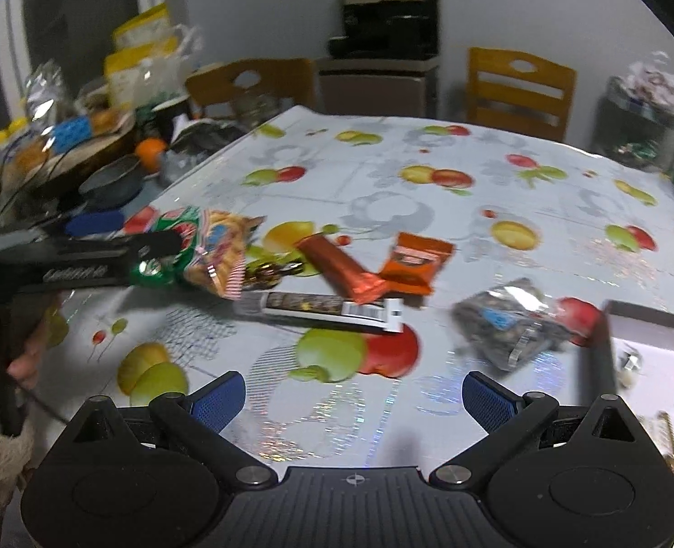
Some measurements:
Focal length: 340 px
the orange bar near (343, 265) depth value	29.0 cm
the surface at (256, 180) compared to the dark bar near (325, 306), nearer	the dark bar near (325, 306)
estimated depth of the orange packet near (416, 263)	27.7 cm
